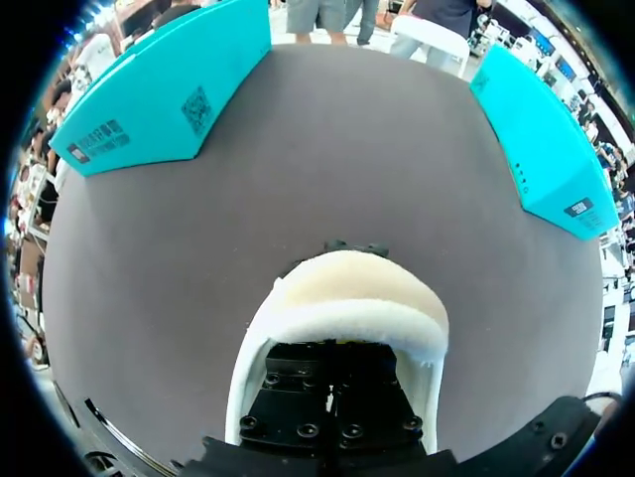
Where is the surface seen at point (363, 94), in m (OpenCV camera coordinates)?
(0.041, -0.193, 0.218)

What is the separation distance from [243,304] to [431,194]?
19.3 centimetres

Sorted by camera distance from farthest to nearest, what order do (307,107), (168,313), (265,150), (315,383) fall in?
(307,107) > (265,150) > (168,313) > (315,383)

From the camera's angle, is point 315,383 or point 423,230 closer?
point 315,383

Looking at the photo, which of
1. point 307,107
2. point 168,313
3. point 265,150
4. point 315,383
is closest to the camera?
point 315,383

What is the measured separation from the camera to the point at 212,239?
15.6 cm

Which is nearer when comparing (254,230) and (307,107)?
(254,230)

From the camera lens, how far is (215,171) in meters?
0.174

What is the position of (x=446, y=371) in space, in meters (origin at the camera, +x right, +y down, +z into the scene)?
(0.102, 0.112, 0.139)

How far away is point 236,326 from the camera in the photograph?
140 millimetres

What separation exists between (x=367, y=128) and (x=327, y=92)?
8.1cm

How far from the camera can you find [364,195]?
176mm

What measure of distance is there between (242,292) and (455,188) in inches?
8.89

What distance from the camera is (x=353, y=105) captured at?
0.210 metres

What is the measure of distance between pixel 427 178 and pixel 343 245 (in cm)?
11.3

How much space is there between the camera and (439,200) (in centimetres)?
18.2

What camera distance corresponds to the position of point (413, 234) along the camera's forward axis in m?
0.170

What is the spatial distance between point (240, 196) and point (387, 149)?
150 millimetres

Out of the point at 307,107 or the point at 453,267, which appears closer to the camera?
the point at 453,267

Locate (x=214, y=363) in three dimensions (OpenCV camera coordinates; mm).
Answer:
(-95, 96, 130)

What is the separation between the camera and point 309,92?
0.697 ft

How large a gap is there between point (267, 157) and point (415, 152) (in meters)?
0.152

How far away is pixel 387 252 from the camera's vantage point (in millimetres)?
163
